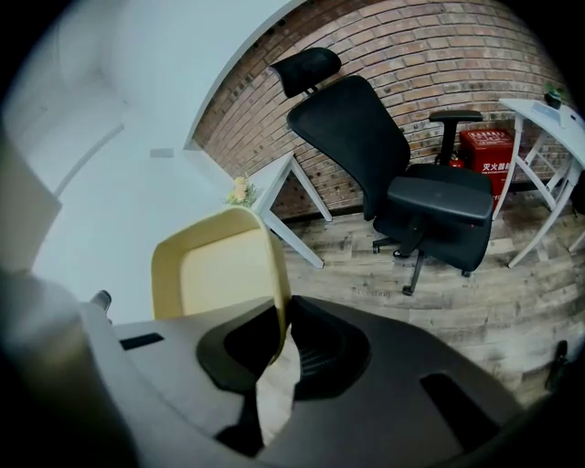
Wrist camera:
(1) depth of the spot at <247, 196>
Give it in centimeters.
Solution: 68.1 cm.
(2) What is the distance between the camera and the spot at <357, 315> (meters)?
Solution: 0.066 m.
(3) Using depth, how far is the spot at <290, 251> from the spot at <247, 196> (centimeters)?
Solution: 90.2 cm.
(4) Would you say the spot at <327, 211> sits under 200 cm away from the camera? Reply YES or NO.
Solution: YES.
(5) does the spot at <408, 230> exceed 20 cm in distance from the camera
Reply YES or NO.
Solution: YES.
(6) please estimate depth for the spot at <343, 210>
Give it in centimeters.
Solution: 127.1 cm.
